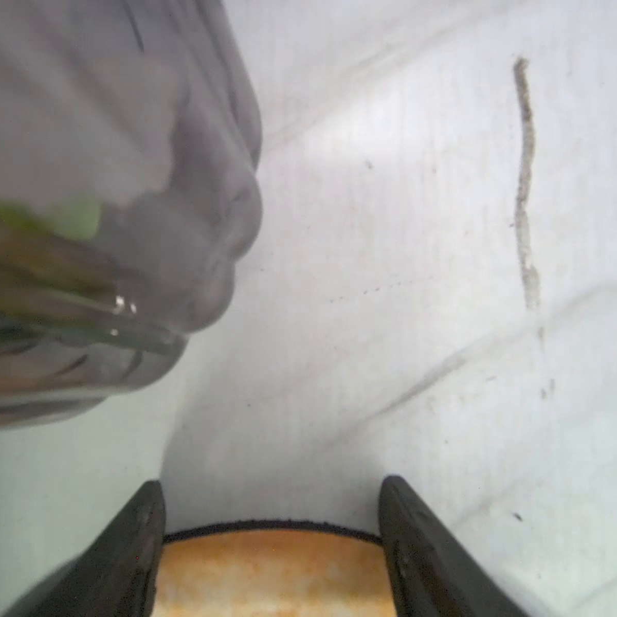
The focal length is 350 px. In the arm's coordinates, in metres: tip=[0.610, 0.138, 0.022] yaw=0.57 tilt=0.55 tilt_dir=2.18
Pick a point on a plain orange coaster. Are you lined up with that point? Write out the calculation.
Plain orange coaster: at (273, 578)
Going straight down, the gripper lands at: (272, 497)
Gap right in the image: about 0.000 m
Gap up in the image: about -0.020 m
Image right, in the arm's axes = (cos(yaw), sin(yaw)) = (cos(0.57), sin(0.57)) = (0.842, 0.540)
Image up, in the arm's axes = (-sin(yaw), cos(yaw)) = (-0.540, 0.842)
Move = gap right * image right + gap up * image up = 0.000 * (0.842, 0.540) + (-0.020) * (-0.540, 0.842) = (0.011, -0.017) m
New position = tip + move = (0.610, 0.138) + (0.011, -0.017) = (0.621, 0.121) m
Length of the move = sqrt(0.011^2 + (-0.017)^2) = 0.02025 m
Lined up (within 0.02 m)? 0.02025 >= 0.02, so no
